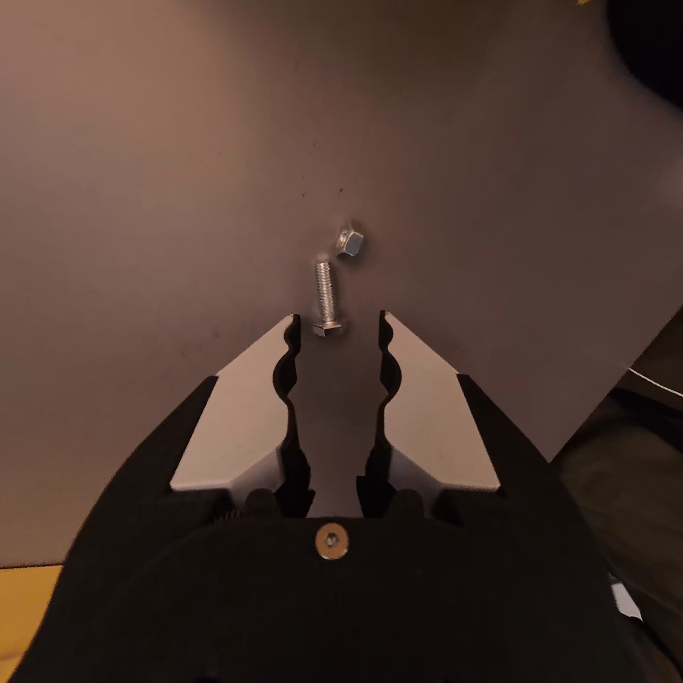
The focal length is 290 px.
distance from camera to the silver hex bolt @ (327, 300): 5.9 inches
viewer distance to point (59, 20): 3.6 inches
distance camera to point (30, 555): 7.8 inches
